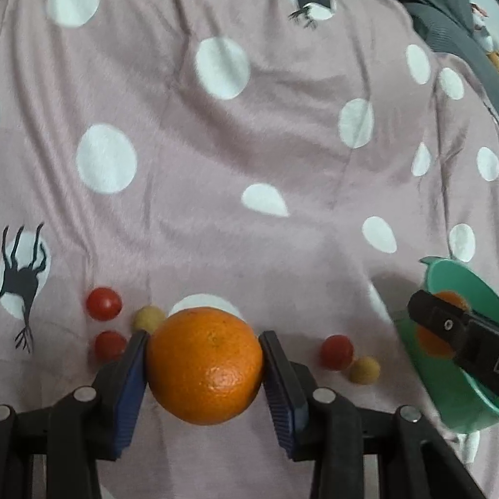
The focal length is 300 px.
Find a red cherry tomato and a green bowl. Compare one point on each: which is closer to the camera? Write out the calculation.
Red cherry tomato: pixel (103, 302), depth ≈ 22.7 cm
Green bowl: pixel (443, 381), depth ≈ 17.5 cm
Comparison: 17.5 < 22.7
Closer: green bowl
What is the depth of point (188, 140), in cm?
31.6
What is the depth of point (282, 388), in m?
0.081
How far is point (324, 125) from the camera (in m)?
0.327
